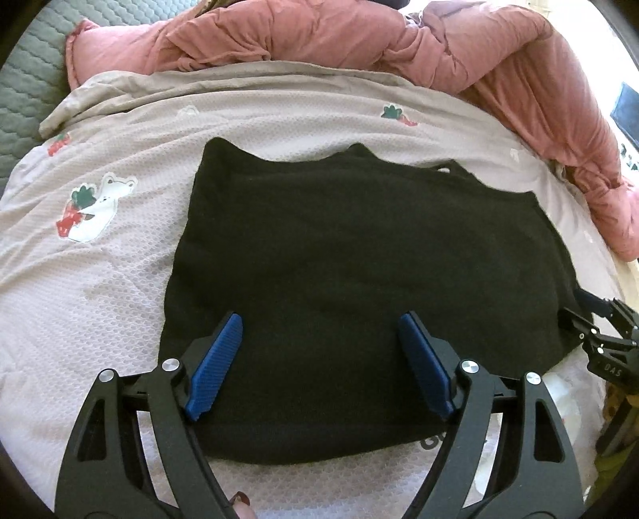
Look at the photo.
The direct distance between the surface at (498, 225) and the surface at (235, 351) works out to 24 centimeters.
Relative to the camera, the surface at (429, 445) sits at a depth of 9 centimeters.
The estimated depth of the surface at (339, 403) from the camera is 9 centimeters.
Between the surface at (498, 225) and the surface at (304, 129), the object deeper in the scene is the surface at (304, 129).
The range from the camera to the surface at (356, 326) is 11 centimeters.
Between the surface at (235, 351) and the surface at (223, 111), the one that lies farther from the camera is the surface at (223, 111).
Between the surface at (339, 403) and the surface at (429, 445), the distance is 6 centimeters.
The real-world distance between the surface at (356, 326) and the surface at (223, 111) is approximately 31 centimeters.
